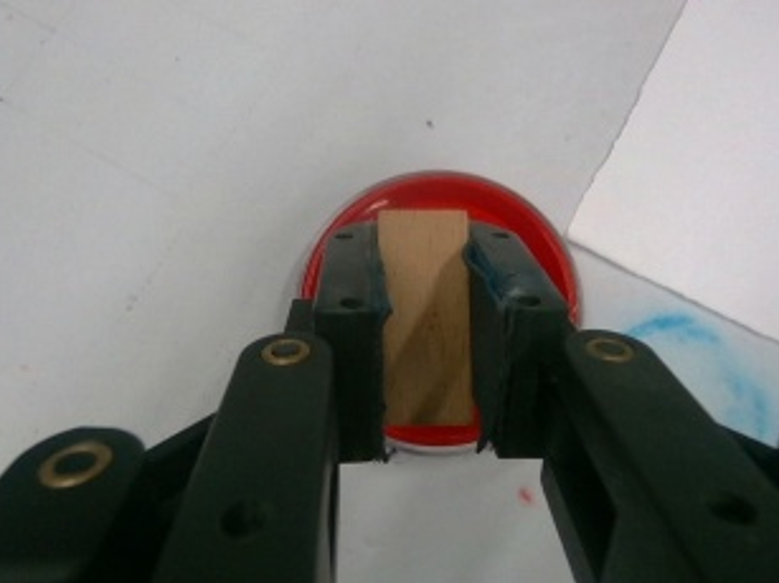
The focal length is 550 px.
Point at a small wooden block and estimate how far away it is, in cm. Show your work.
Pixel: (419, 234)
Edges: (423, 210), (427, 423)
Apparent size = sqrt((427 - 423)^2 + (423 - 210)^2) = 213 px
Real size ≈ 3.9 cm
Distance from the camera = focal length * real size / apparent size = 550 * 3.9 / 213 = 10.1 cm
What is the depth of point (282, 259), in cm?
17.0
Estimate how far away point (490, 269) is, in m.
0.091
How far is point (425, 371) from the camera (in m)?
0.100
